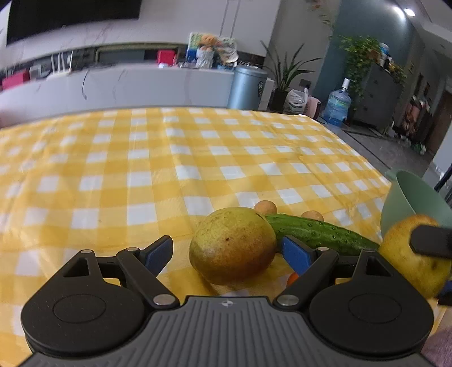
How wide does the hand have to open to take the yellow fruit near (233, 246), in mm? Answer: To grasp the yellow fruit near (233, 246), the gripper must open about 64 millimetres.
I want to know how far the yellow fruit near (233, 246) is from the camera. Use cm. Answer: From where the picture was taken, the yellow fruit near (233, 246) is about 13.1 centimetres away.
